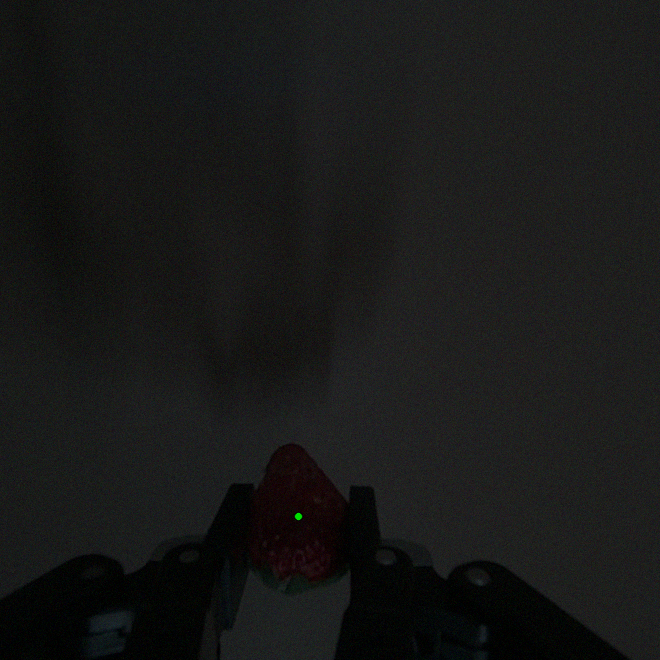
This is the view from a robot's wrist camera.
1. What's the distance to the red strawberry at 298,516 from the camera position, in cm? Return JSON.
{"result_cm": 13.3}
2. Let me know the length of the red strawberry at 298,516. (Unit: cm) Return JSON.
{"result_cm": 4.0}
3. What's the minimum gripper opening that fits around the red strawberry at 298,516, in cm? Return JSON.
{"result_cm": 2.6}
